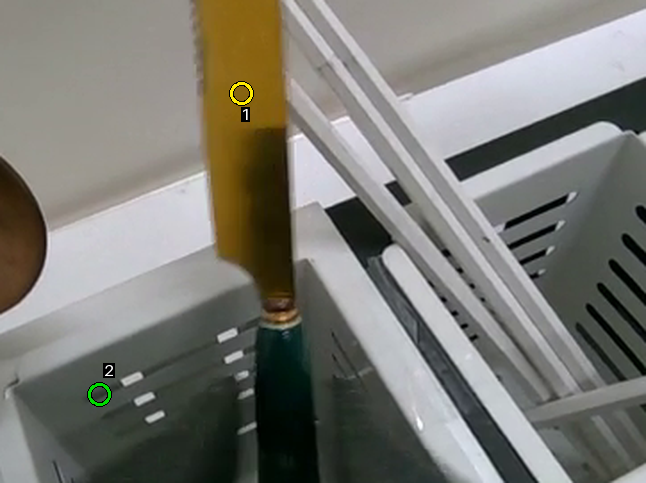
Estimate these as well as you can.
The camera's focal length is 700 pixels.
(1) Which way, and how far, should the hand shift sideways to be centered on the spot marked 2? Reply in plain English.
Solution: Seen from the wrist camera, the spot marked 2 is offset from the fingertips by 4.5 cm left.
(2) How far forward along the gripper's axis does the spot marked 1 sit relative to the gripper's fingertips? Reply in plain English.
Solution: The approach depth from the fingertips to the spot marked 1 is about 2.4 cm.
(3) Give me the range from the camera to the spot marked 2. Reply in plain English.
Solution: Looking through the camera, the spot marked 2 is about 16.9 cm away.
